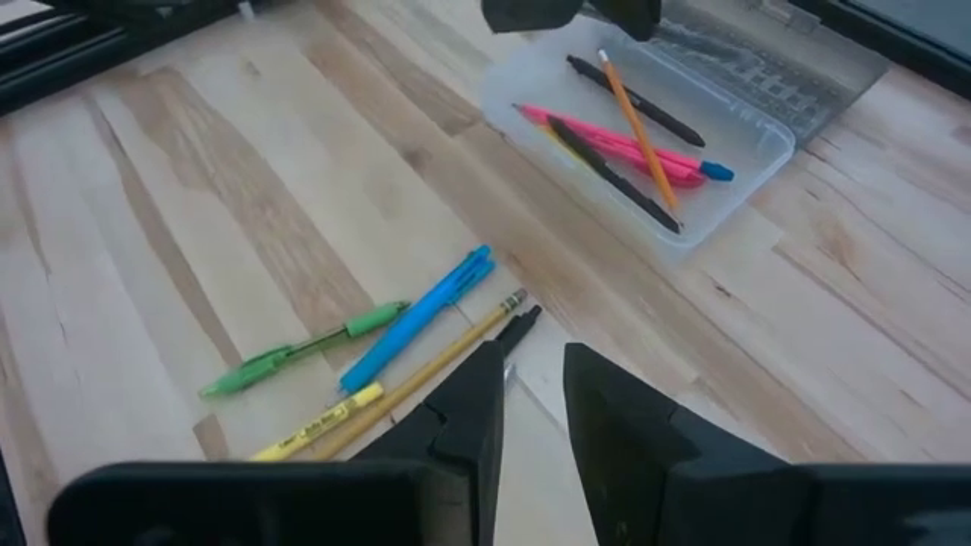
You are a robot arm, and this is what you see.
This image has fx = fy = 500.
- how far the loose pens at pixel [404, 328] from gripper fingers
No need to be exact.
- approx. 9 inches
